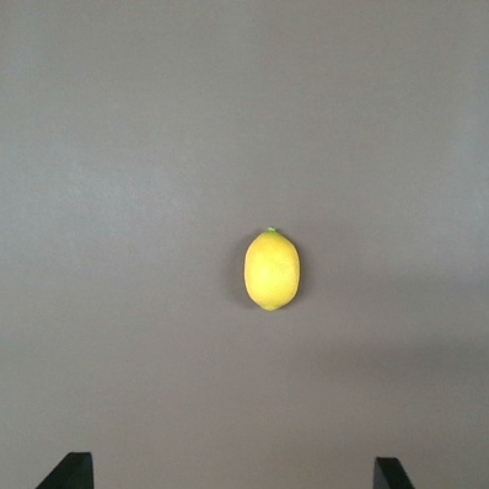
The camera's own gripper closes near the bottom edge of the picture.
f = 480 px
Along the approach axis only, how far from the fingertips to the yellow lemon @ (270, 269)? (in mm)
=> 358 millimetres
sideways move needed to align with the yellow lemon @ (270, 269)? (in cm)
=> 1.7 centimetres right
